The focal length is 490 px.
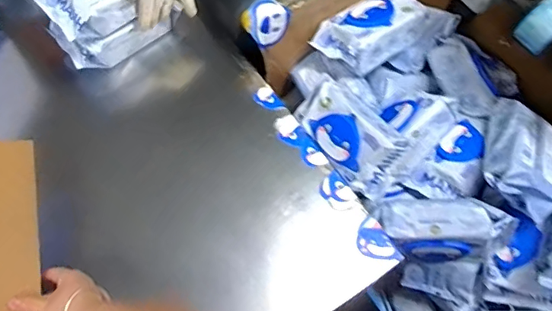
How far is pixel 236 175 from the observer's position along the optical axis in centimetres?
81.0

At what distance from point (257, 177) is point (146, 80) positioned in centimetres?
32.4

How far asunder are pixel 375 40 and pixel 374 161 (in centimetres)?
23.5

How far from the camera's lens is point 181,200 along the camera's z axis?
0.81 m

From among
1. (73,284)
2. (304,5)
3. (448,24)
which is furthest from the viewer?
(448,24)

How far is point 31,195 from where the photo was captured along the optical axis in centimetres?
69.2

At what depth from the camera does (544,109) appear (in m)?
1.24

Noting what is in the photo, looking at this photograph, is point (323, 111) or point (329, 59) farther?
point (329, 59)

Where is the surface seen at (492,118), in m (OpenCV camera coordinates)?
(0.395, -0.068, 0.907)

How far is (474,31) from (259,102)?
734 millimetres

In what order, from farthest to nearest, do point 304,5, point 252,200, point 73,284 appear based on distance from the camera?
point 304,5
point 252,200
point 73,284

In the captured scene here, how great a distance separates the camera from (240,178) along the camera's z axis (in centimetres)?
80.7

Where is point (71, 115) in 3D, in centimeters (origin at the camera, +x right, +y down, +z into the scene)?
(-39.2, -7.7, 93.1)

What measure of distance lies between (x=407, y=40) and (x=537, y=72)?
0.48 meters

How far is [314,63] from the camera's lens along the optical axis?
99.7 centimetres

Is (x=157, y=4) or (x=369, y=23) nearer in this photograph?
(x=157, y=4)

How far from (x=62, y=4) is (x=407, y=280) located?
761 mm

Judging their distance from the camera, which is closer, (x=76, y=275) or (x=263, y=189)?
(x=76, y=275)

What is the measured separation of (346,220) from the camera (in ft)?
2.58

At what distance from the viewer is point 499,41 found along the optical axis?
4.231 ft

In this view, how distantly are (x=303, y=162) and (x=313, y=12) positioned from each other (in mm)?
289

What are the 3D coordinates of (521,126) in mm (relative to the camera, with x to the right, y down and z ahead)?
(407, -48, 827)

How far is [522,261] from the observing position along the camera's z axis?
0.84 metres
